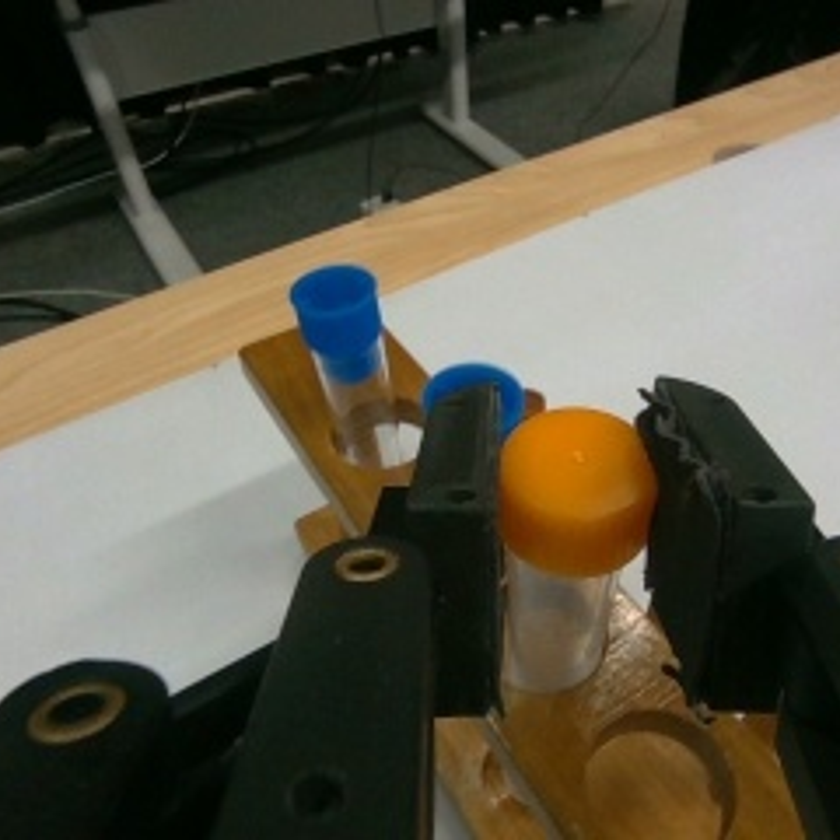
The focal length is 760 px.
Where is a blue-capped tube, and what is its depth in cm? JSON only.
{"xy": [337, 302], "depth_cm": 14.3}
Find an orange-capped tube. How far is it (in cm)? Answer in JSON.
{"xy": [579, 488], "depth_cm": 8.5}
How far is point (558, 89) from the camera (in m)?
2.039
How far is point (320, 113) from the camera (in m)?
1.937
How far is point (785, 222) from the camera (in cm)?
39.2
